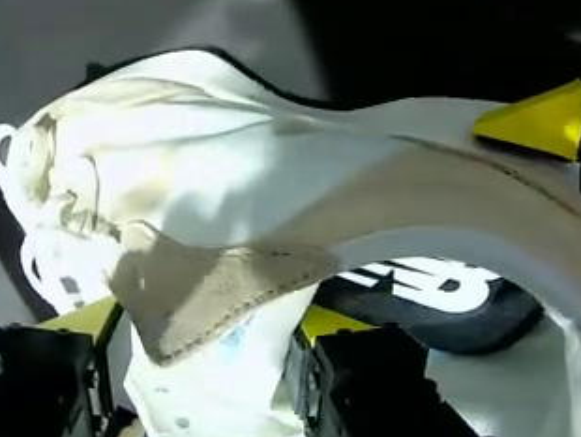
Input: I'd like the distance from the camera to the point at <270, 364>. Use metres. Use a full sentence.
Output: The estimated depth of the point at <270, 364> from the camera is 0.097 m.
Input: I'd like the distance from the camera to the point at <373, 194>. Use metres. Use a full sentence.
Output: The estimated depth of the point at <373, 194> from the camera is 0.084 m.
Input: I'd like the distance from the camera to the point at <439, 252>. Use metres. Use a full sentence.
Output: The estimated depth of the point at <439, 252> from the camera is 0.076 m.
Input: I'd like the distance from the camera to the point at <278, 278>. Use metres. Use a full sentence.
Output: The estimated depth of the point at <278, 278> from the camera is 0.079 m.
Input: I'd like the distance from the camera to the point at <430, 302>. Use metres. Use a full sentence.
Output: The estimated depth of the point at <430, 302> from the camera is 0.131 m.
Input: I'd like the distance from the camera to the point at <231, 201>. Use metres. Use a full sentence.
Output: The estimated depth of the point at <231, 201> from the camera is 0.096 m.
